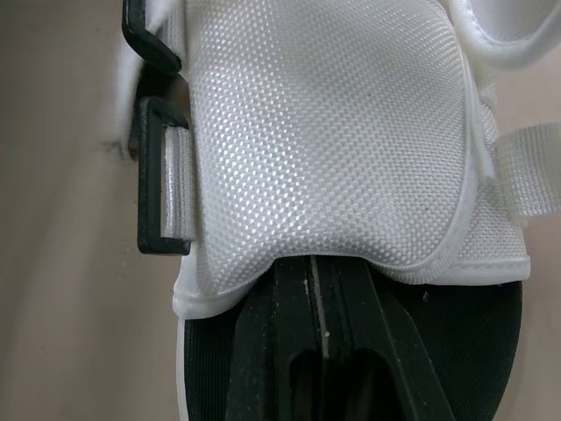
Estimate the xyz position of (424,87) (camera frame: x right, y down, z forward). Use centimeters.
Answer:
(4.0, -3.4, 9.3)

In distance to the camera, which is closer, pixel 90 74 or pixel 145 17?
pixel 145 17

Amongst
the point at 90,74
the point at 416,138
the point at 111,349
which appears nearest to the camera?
the point at 416,138

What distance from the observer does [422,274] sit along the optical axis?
75mm

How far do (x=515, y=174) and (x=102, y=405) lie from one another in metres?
0.141

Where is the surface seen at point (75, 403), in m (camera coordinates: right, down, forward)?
(-0.062, 0.059, 0.102)

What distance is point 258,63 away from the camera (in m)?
0.078

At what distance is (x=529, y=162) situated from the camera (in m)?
0.095

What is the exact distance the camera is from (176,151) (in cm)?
7.6

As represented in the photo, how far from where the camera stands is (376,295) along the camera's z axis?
2.43 inches

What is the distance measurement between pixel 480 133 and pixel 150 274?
0.385 ft

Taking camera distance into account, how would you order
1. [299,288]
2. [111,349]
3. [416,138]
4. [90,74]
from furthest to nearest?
[90,74] → [111,349] → [416,138] → [299,288]

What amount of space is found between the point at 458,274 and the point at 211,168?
0.068m

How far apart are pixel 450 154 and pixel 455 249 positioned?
0.026 meters

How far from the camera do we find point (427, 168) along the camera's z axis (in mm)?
84

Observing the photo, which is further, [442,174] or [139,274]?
[139,274]

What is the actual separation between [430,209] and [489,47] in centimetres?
6.2

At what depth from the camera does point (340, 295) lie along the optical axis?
61mm

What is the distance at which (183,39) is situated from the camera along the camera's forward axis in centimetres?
8.6

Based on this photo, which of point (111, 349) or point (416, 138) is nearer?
point (416, 138)

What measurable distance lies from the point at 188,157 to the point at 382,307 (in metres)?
0.053

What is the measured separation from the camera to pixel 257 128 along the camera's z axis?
0.075 meters

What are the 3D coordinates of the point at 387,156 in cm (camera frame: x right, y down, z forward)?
(2.4, -1.2, 7.8)
